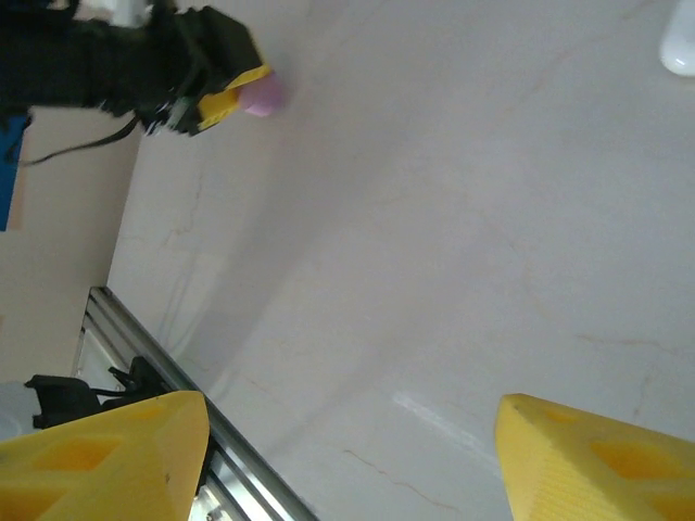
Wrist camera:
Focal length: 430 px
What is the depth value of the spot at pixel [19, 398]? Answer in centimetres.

39.1 cm

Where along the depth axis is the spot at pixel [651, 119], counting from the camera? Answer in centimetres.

21.7 cm

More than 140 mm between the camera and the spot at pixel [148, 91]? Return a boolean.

true

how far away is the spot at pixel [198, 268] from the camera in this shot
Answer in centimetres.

49.0 cm

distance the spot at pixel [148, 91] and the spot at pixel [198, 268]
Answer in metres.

0.236 m

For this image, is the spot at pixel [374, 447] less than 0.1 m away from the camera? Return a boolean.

false

